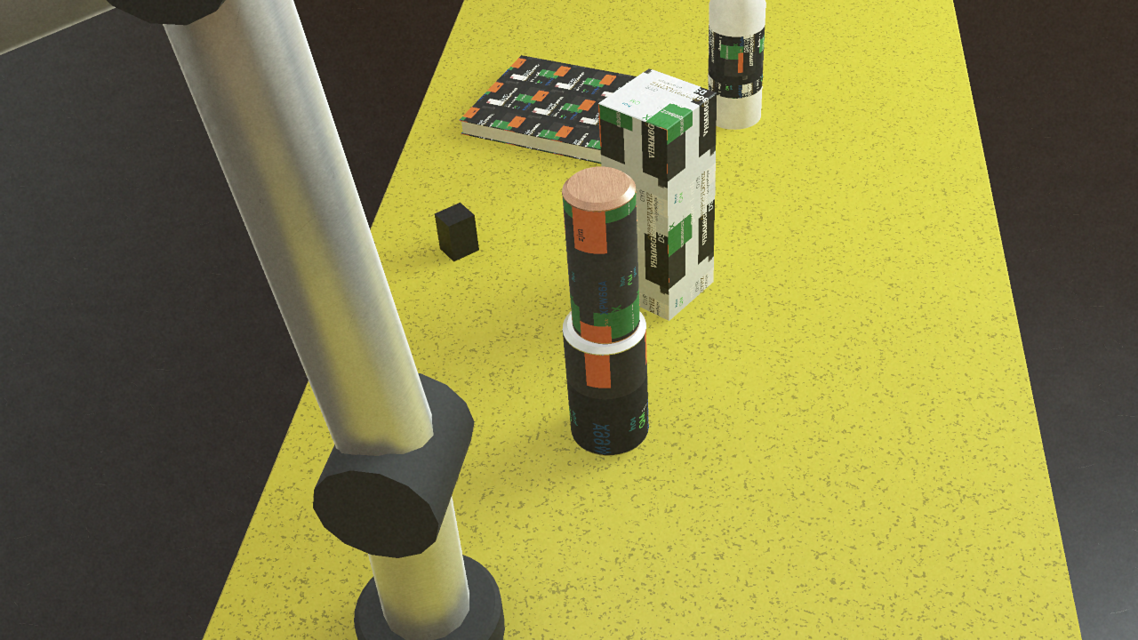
Please report how much more distance separates the camera from the block located at (457, 231) than from the surface at (499, 458). In cm, please. Answer: 18.8 cm
How far does the can located at (602, 253) sit from the block located at (457, 231), in cm? Answer: 36.2 cm
Is the can located at (602, 253) at less than 130 cm from the camera? (Y/N) Answer: Y
